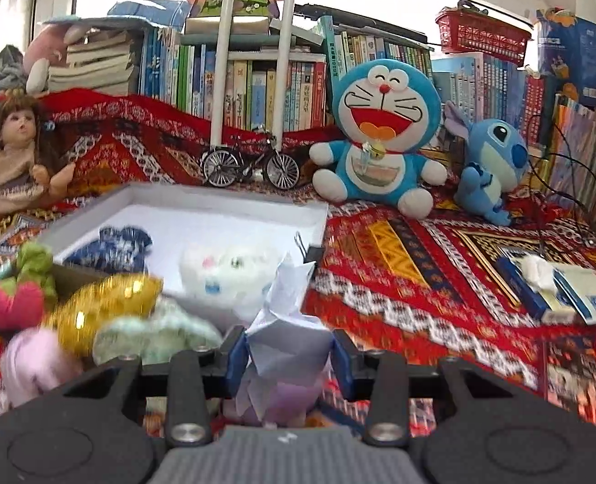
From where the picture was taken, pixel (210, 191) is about 45.3 cm away.
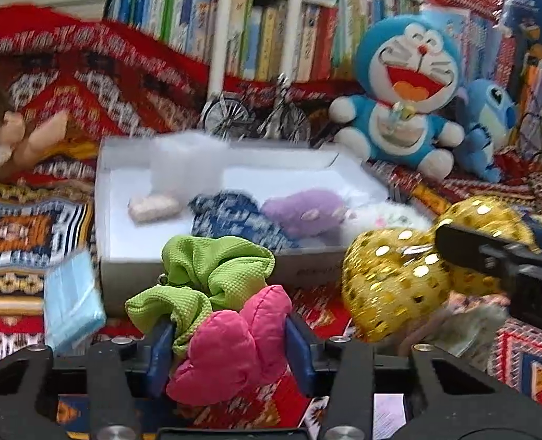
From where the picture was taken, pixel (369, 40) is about 51.7 cm away.
